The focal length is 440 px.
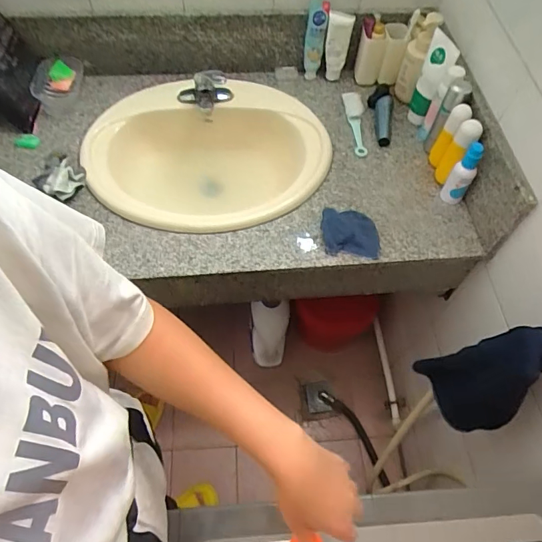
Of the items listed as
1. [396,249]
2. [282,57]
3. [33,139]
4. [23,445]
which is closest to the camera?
[23,445]

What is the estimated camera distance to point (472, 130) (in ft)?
2.751

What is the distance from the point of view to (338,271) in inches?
34.22

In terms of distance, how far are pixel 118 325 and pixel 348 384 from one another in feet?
4.261

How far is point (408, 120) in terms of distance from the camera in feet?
3.559

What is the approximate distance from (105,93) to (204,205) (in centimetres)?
36.4

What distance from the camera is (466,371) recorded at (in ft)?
2.477

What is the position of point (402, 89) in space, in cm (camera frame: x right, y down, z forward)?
(33.0, -45.6, 110.4)

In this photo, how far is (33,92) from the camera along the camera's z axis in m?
1.035

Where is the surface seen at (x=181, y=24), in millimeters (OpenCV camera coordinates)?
(-216, -593, 1054)

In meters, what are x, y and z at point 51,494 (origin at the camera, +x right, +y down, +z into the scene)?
(-0.139, 0.142, 0.278)

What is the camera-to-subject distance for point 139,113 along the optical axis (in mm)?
1103

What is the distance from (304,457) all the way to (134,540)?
19.8cm

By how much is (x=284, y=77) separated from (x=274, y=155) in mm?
266

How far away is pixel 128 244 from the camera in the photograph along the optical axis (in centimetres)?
85.2

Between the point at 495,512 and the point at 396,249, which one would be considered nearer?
the point at 495,512

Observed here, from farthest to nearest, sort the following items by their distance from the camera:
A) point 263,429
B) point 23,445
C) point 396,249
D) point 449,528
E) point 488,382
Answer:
point 396,249, point 488,382, point 449,528, point 263,429, point 23,445

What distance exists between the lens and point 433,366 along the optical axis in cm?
79.6

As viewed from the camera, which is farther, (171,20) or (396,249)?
(171,20)

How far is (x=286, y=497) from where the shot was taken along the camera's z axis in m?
0.421

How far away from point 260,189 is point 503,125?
52.0 cm

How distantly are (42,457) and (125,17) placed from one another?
104.6cm

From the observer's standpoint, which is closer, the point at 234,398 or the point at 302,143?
the point at 234,398
